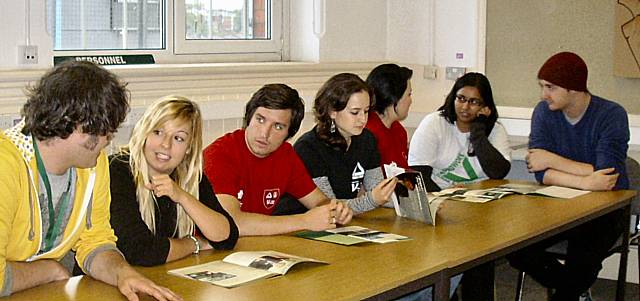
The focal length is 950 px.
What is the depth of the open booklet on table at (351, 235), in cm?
317.2
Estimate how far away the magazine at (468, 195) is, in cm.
410.9
